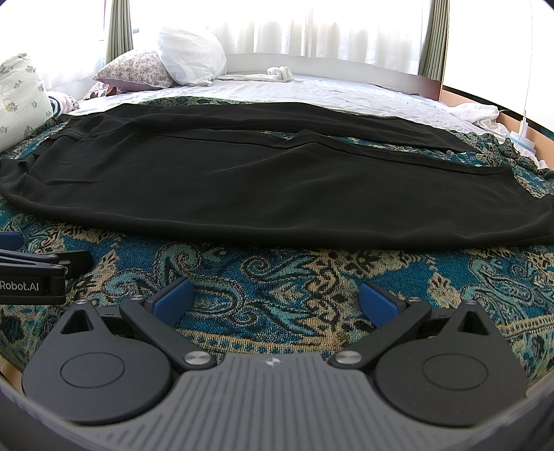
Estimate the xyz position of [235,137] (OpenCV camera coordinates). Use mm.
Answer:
(-54, -117, 350)

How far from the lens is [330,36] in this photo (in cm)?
134.2

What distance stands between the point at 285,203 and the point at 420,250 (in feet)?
0.394

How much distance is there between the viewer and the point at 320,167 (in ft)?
0.960

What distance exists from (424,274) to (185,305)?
157 millimetres

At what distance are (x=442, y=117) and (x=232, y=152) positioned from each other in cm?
82.3

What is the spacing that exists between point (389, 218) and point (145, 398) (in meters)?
0.217

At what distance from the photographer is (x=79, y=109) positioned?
804mm

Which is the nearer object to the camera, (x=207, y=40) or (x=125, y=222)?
(x=125, y=222)

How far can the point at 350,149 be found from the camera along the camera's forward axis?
33.6 centimetres

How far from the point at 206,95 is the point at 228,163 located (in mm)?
582

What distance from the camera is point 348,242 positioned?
0.592ft

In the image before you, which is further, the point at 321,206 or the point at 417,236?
the point at 321,206

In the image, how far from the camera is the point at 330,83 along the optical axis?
3.948ft

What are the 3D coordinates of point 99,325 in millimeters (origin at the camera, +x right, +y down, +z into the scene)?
(-54, 33, 62)

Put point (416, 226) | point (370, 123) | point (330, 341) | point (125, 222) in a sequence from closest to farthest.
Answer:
point (330, 341) < point (125, 222) < point (416, 226) < point (370, 123)

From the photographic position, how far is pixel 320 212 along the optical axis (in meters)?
0.214

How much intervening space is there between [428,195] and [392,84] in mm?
1632

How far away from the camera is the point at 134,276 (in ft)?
0.500

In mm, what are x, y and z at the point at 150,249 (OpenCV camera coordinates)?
(-90, 21, 173)

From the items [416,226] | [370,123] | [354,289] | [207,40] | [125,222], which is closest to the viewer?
[354,289]

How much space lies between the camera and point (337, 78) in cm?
148.5

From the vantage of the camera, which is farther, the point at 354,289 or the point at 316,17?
the point at 316,17
